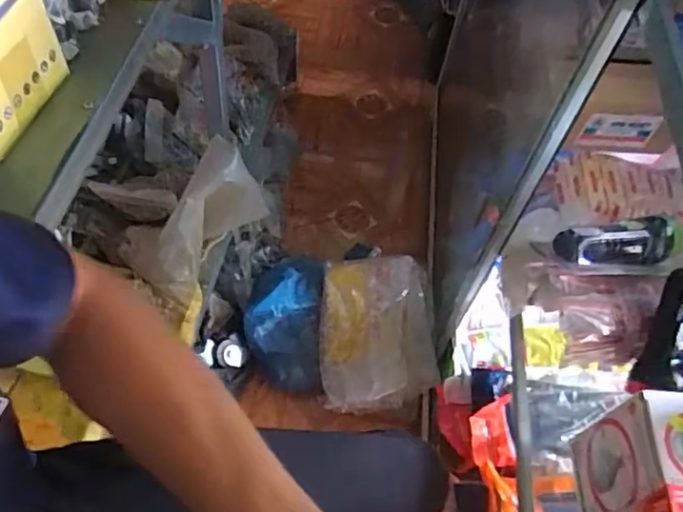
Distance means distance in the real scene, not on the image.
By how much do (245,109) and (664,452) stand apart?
986mm

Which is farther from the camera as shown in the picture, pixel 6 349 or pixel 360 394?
pixel 360 394

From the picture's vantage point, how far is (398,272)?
1157mm

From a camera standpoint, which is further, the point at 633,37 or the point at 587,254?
the point at 633,37

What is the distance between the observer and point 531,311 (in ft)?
3.38

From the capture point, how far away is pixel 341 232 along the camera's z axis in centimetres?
139.5

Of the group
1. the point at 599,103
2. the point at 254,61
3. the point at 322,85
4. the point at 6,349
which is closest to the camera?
the point at 6,349

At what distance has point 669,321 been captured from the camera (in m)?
0.71

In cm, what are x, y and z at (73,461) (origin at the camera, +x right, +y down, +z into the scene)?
(-23.7, 18.1, 49.7)

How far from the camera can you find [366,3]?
193.6 centimetres

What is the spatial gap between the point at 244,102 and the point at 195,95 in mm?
108

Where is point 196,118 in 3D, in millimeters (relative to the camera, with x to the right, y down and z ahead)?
(-289, -271, 1149)

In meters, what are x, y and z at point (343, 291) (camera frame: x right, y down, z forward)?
(0.000, 0.070, 1.137)

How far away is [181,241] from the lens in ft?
2.97

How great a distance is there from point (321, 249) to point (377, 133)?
0.49 m

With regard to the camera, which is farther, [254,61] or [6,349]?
[254,61]

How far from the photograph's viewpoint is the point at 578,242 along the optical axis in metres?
0.73

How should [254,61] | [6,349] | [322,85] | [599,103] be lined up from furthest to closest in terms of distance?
1. [322,85]
2. [254,61]
3. [599,103]
4. [6,349]

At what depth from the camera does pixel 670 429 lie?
1.758ft

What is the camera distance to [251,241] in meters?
1.25

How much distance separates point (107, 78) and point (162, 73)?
639mm

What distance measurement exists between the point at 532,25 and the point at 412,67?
433mm

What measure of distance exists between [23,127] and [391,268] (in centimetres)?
78.1
